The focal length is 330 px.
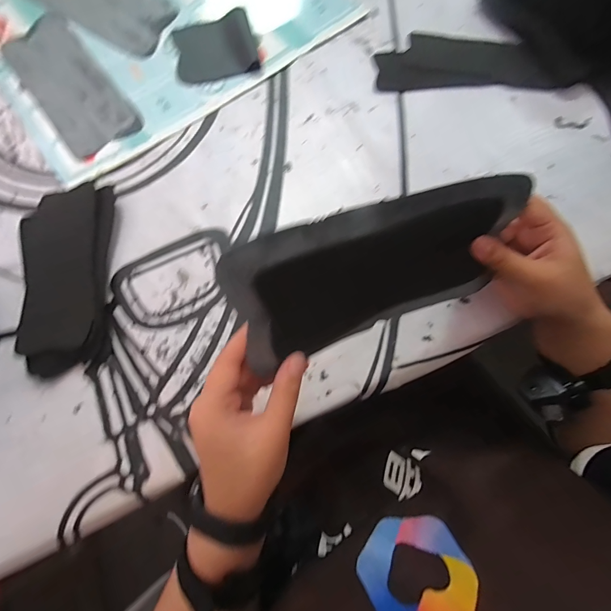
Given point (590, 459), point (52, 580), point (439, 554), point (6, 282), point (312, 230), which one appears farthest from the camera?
point (52, 580)

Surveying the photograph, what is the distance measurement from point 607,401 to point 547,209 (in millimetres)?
192

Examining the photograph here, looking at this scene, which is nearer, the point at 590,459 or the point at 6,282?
the point at 590,459

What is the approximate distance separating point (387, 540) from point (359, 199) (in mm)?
321

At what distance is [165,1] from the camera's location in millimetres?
464

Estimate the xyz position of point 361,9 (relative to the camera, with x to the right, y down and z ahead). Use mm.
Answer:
(82, -431, 478)

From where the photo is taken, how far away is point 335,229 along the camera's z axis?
0.21 metres

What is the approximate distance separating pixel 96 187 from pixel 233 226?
159mm

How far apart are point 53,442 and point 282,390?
0.23 metres

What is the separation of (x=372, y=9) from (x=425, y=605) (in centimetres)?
67.5

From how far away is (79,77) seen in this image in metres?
0.44

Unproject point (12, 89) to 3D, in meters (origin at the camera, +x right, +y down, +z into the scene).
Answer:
(-0.392, -0.290, 0.440)

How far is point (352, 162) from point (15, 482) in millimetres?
461

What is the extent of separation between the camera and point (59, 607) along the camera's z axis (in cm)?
75.0

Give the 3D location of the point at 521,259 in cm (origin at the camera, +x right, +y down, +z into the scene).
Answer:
(16.8, -3.6, 25.6)

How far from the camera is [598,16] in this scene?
39.4 cm

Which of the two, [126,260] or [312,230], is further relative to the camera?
[126,260]

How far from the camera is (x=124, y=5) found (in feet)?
1.50

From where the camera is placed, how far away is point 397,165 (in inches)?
15.03

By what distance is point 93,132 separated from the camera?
41.3 centimetres

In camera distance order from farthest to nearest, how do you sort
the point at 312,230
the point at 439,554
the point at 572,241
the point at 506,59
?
1. the point at 506,59
2. the point at 572,241
3. the point at 439,554
4. the point at 312,230

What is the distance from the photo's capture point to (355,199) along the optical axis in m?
0.37

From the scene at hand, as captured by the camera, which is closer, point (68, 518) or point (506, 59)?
point (68, 518)
